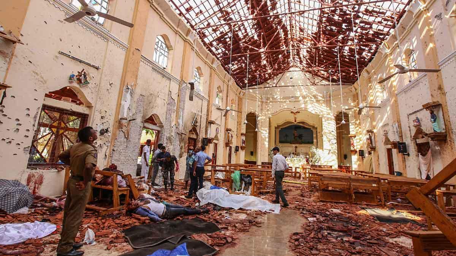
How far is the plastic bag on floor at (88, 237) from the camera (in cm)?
296.1
